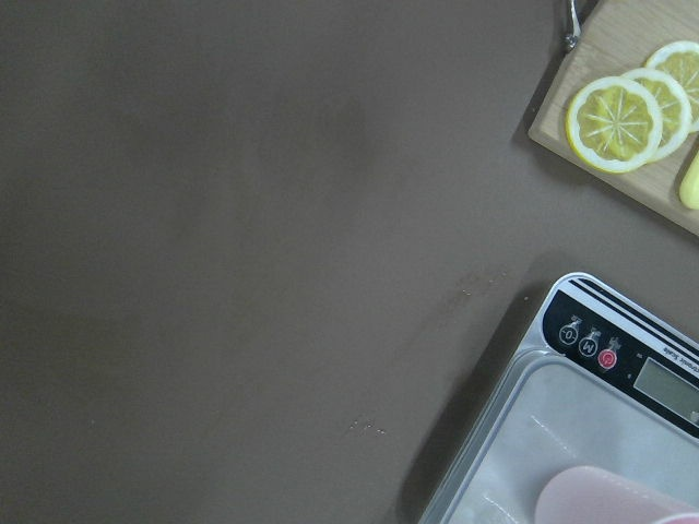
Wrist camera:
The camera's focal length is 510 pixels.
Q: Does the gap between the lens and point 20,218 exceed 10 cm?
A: Yes.
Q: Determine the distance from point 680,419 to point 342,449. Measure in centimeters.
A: 21.3 cm.
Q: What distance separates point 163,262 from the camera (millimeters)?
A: 301 mm.
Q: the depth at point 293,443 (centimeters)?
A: 30.9 cm.
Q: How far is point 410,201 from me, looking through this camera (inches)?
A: 12.5 in.
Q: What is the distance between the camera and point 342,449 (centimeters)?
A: 31.3 cm.
